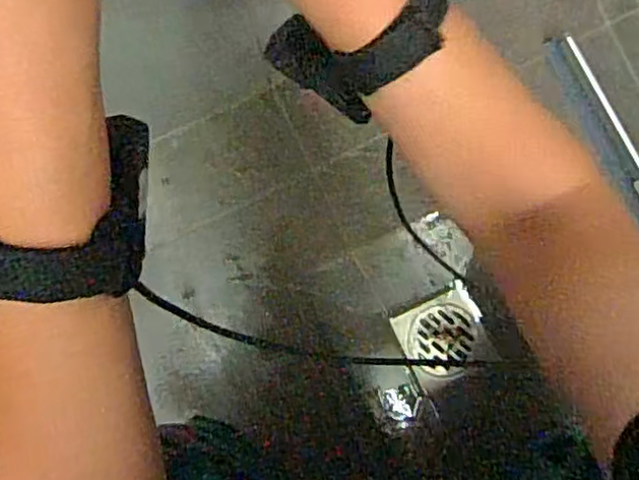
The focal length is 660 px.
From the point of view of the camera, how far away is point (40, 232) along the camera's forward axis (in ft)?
0.811

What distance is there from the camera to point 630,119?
31.77 inches

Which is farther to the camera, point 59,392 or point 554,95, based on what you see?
point 554,95

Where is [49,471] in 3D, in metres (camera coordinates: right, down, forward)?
(-0.116, 0.099, 0.288)

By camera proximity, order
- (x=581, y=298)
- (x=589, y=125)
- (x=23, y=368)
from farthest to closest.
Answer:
(x=589, y=125)
(x=581, y=298)
(x=23, y=368)

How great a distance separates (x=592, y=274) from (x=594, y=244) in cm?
1.5

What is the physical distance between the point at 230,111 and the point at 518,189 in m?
0.494

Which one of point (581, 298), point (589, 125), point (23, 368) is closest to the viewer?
point (23, 368)

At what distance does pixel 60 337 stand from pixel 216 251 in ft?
1.612

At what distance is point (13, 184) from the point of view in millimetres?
240

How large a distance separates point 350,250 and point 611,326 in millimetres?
477

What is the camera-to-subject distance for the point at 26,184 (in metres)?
0.241

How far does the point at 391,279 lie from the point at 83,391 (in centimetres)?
53.1

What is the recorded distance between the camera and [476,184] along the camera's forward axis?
348 mm

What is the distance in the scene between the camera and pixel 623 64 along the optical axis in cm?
79.0

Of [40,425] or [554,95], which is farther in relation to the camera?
[554,95]

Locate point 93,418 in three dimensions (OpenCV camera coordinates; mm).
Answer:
(-100, 79, 298)

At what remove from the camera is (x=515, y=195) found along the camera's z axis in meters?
0.342

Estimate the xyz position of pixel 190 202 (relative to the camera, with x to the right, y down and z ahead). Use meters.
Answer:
(-0.150, -0.043, 0.774)

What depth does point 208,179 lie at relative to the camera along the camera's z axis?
2.546ft

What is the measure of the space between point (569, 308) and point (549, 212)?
0.051 m

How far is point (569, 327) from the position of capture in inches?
13.18

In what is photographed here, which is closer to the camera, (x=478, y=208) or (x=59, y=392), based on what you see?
(x=59, y=392)
